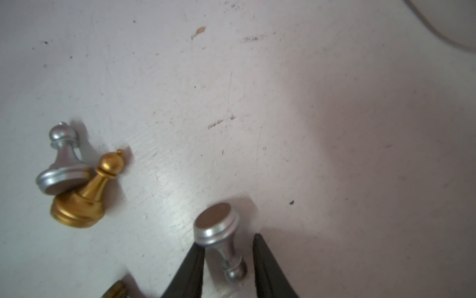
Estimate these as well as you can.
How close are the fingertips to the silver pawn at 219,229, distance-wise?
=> 2.1 centimeters
